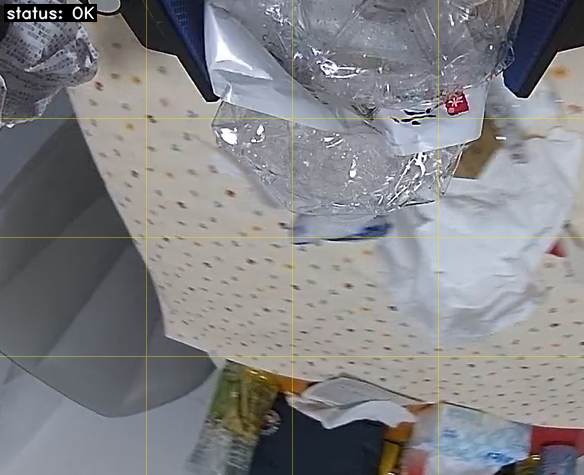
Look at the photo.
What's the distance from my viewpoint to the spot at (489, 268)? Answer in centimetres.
22.7 centimetres
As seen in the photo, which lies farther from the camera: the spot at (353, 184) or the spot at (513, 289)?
the spot at (513, 289)
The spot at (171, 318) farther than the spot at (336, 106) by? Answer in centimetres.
51.7 centimetres
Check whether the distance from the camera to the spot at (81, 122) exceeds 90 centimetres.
no
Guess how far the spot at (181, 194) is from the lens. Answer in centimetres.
36.5 centimetres
